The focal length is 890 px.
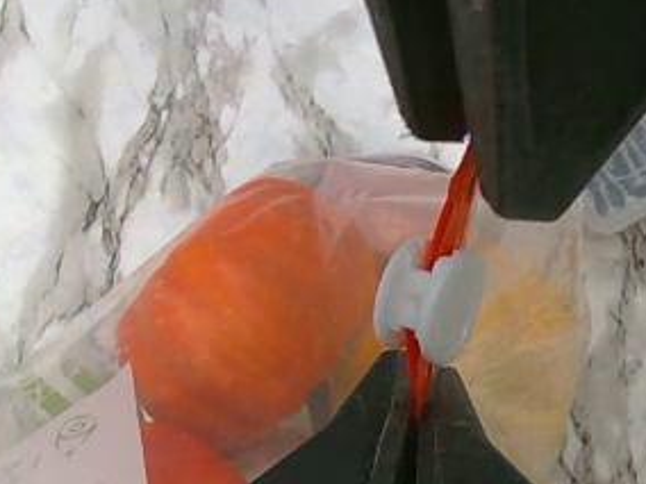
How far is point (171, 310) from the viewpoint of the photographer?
9.75 inches

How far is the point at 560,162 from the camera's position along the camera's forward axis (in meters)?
0.102

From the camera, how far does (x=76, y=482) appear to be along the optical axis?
18.6cm

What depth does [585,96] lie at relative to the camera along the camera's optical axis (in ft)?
0.314

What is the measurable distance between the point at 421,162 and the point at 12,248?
7.24 inches

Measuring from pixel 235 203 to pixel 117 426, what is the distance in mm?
87

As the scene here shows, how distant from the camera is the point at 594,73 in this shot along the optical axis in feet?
0.307

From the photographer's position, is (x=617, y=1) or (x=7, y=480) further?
(x=7, y=480)

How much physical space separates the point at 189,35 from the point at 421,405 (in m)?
0.327

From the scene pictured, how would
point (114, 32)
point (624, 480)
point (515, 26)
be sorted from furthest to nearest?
point (114, 32)
point (624, 480)
point (515, 26)

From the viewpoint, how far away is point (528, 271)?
10.07 inches

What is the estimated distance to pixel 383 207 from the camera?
0.872 ft

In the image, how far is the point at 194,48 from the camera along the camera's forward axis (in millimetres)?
416

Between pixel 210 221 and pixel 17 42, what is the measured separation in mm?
225

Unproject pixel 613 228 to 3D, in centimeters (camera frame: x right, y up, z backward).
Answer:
(10.6, 0.5, -31.6)

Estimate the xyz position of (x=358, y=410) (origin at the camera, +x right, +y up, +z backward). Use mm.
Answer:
(5, -22, -116)

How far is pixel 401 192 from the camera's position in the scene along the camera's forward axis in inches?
10.72

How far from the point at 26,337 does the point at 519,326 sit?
23.4 centimetres

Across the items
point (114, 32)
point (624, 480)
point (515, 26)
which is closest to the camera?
point (515, 26)

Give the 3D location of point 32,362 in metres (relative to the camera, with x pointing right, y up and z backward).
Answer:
(-0.119, -0.050, -0.387)

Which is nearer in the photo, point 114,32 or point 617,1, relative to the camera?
point 617,1

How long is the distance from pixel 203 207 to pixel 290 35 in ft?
0.284

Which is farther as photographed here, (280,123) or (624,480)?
(280,123)
